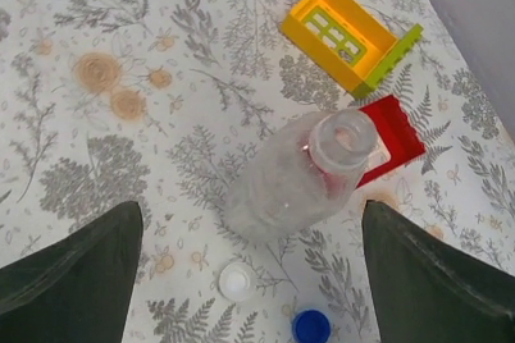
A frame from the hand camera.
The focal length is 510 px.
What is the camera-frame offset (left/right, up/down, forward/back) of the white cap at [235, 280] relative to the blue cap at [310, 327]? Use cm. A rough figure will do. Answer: 6 cm to the left, 4 cm up, 1 cm forward.
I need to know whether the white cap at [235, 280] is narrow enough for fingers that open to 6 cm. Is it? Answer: Yes.
